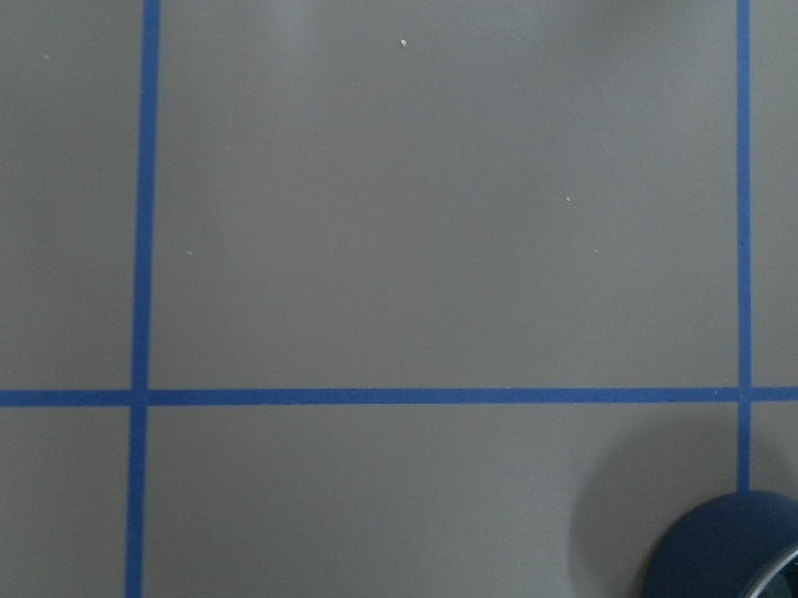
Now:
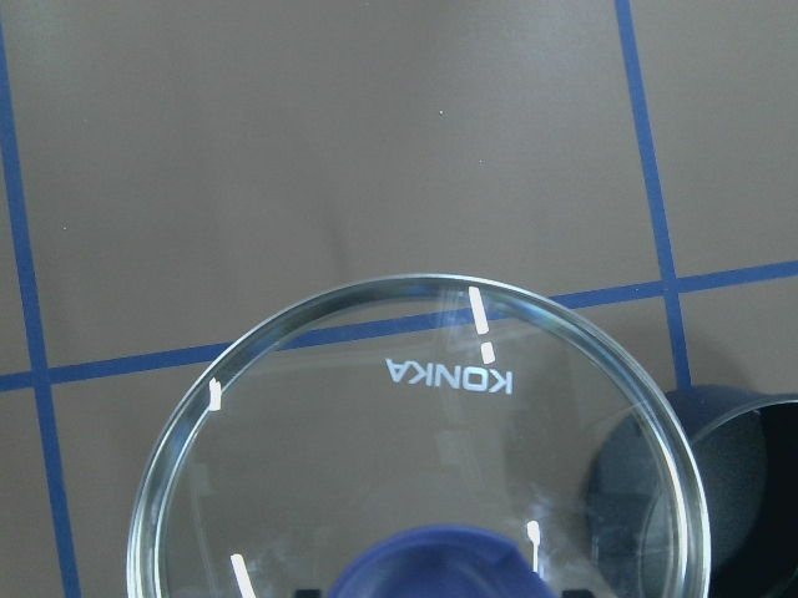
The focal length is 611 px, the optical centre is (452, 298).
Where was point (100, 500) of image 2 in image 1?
[179, 528]
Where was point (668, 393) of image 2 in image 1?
[728, 496]
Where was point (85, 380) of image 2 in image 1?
[183, 407]
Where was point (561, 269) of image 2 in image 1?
[652, 364]
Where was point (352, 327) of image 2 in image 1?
[456, 393]
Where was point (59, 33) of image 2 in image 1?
[213, 55]
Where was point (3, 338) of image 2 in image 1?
[106, 352]
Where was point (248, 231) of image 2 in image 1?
[368, 283]
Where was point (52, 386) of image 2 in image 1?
[149, 408]
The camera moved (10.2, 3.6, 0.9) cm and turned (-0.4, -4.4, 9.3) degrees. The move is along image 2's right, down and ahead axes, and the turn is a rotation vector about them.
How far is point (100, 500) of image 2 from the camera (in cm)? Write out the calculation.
Same point in image 1: (179, 528)
Lens distortion: small
Without the rotation = (179, 528) rotated by (0.4, 4.4, -9.3) degrees = (273, 553)
Disparity in x = 273 - 100 = 173 px
Pixels from centre = 273 - 452 = -179 px
Depth = (focal length · move right - pixels from centre · move ahead) / disparity = (611 · 10.2 - (-179) · 0.9) / 173 = (6232.2 - (-161.1)) / 173 = 6393.3 / 173 = 37.0 cm
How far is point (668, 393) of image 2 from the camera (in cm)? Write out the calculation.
Same point in image 1: (728, 496)
Lens distortion: small
Without the rotation = (728, 496) rotated by (0.4, 4.4, -9.3) degrees = (816, 446)
Disparity in x = 816 - 668 = 148 px
Pixels from centre = 816 - 452 = 364 px
Depth = (focal length · move right - pixels from centre · move ahead) / disparity = (611 · 10.2 - 364 · 0.9) / 148 = (6232.2 - 327.6) / 148 = 5904.6 / 148 = 39.9 cm
